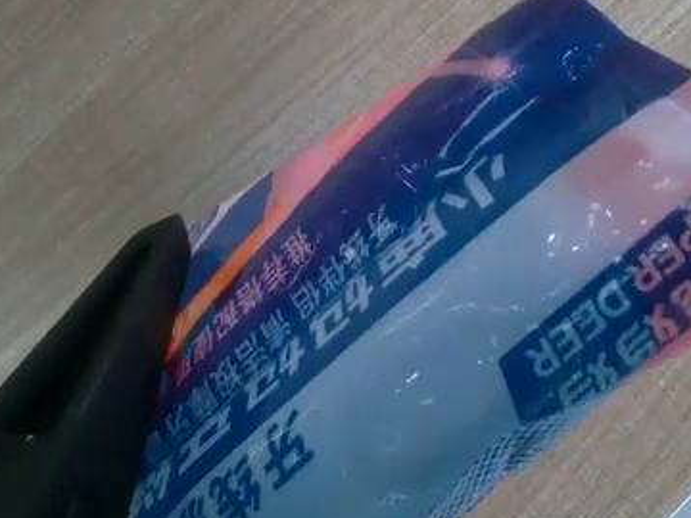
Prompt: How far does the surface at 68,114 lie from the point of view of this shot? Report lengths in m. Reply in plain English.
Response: Looks like 0.244 m.

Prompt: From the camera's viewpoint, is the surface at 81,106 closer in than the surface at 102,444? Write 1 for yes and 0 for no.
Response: 0

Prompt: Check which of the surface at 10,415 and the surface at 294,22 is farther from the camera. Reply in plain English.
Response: The surface at 294,22.

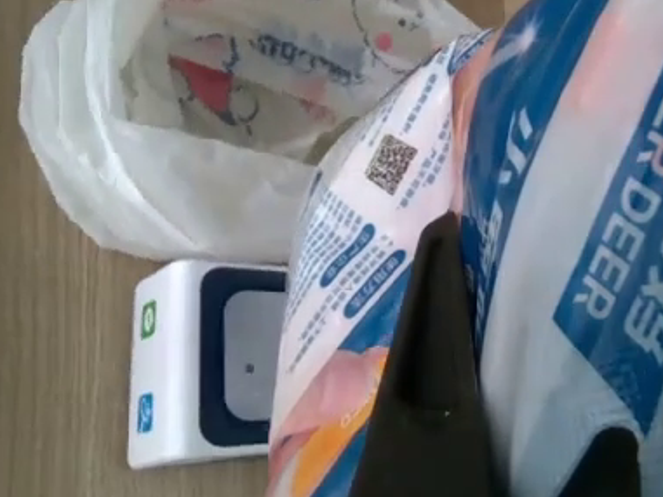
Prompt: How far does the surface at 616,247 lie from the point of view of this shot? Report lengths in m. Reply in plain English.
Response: Looks like 0.061 m.

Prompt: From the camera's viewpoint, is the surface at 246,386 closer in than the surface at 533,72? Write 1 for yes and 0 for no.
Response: 0

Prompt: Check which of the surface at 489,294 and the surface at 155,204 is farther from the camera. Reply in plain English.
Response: The surface at 155,204.

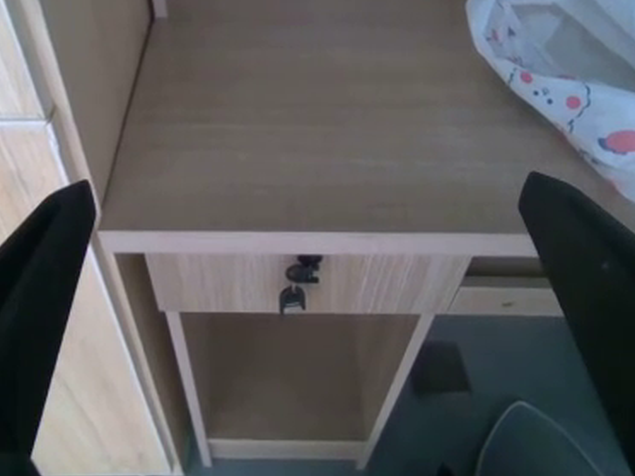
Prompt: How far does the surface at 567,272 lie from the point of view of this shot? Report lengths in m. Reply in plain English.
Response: Looks like 0.117 m.

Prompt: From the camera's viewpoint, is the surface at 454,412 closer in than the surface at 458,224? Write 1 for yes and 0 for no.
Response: 0

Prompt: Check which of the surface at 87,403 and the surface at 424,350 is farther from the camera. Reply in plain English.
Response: The surface at 424,350.

